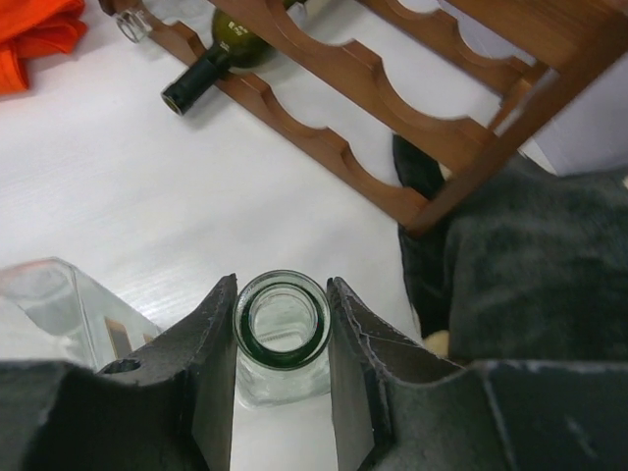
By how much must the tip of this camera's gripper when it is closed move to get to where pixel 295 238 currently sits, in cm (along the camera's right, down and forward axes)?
(-0.8, -1.4, 25.7)

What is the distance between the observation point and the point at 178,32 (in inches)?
16.42

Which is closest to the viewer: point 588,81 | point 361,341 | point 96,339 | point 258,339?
point 361,341

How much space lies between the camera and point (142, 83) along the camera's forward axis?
0.440m

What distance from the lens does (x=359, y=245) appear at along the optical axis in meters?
0.413

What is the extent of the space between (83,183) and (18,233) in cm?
7.2

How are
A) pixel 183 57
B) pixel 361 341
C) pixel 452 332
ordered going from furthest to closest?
pixel 183 57 > pixel 452 332 > pixel 361 341

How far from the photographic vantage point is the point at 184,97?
15.62 inches

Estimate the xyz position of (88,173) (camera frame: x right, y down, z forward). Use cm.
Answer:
(-21.9, -6.1, 39.9)

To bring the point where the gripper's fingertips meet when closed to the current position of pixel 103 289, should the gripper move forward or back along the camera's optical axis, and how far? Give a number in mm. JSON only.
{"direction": "forward", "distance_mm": 71}

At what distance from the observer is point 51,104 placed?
41.7 centimetres

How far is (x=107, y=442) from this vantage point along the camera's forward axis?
46 millimetres

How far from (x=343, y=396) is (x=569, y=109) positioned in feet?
1.506

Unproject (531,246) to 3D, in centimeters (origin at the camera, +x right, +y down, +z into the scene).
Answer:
(14.2, 0.7, 28.5)

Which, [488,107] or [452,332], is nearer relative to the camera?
[452,332]

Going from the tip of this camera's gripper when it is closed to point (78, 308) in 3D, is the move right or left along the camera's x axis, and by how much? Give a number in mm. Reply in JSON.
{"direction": "left", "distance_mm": 92}

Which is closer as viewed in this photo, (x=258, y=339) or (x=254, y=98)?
(x=258, y=339)

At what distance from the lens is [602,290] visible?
237mm

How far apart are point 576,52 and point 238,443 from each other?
0.342 m

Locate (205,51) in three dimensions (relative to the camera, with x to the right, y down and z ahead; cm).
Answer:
(-10.6, -18.0, 40.9)

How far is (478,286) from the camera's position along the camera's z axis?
312 mm

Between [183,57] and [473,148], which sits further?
[183,57]

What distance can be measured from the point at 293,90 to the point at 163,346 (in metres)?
0.418

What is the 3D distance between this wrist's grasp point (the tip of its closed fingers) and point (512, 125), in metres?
0.177

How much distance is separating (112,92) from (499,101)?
1.387ft

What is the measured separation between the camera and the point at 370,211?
0.426m

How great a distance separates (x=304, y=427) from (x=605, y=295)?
239 mm
